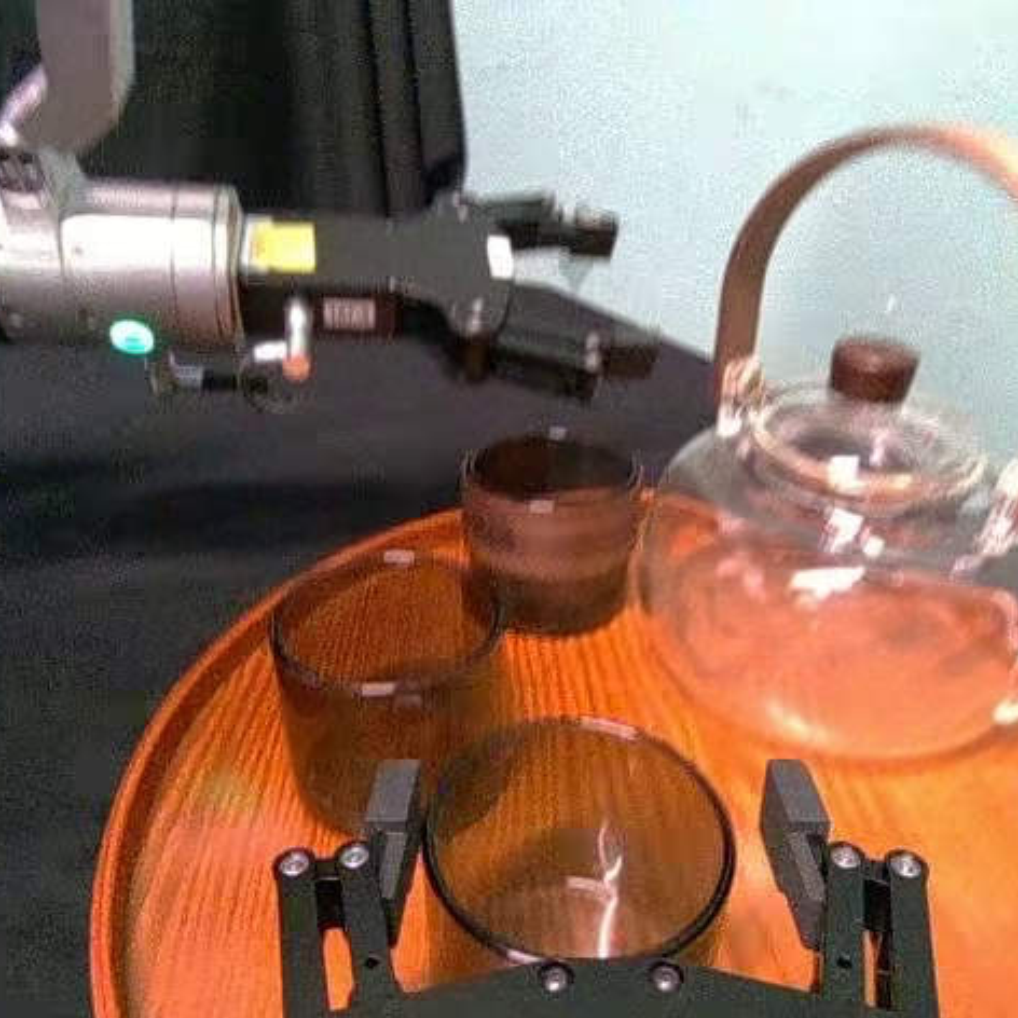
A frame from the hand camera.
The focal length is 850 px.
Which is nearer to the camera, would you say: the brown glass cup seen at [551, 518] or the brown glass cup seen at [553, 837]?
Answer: the brown glass cup seen at [553, 837]
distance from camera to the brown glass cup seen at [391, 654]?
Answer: 0.286 m
